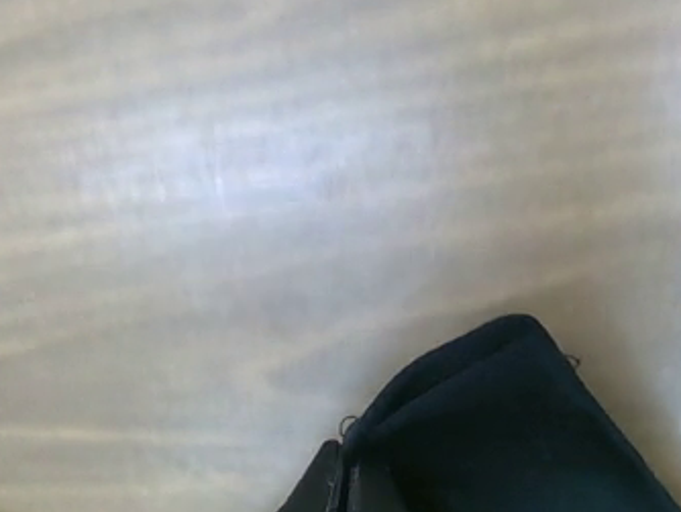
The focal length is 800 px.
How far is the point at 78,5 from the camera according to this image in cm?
21.5

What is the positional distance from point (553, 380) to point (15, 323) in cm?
15.8

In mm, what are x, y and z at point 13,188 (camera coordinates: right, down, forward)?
(-92, -18, 233)

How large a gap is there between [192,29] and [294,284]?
0.223 feet

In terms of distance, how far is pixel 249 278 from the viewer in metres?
0.217

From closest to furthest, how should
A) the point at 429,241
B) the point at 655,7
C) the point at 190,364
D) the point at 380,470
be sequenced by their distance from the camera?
1. the point at 380,470
2. the point at 655,7
3. the point at 429,241
4. the point at 190,364

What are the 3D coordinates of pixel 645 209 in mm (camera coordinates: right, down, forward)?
(71, -11, 185)

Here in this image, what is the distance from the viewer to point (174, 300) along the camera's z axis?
0.740ft

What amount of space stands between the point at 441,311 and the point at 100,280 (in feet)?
0.320

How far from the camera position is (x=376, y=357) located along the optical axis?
0.212 meters

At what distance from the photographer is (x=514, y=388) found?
0.195m

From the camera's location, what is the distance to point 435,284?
20.3cm

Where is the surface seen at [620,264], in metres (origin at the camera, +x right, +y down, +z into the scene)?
(0.067, 0.002, 0.189)

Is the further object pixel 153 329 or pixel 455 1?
pixel 153 329

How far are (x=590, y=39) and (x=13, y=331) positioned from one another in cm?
18.0

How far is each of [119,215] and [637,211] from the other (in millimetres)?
135

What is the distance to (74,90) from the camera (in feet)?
0.724

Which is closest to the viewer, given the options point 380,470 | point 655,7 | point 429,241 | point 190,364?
point 380,470

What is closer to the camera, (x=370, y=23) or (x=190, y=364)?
(x=370, y=23)

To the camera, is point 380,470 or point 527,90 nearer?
point 380,470

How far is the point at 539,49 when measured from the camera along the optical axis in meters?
0.185

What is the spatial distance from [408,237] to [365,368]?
1.48 inches

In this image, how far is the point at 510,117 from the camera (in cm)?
19.0
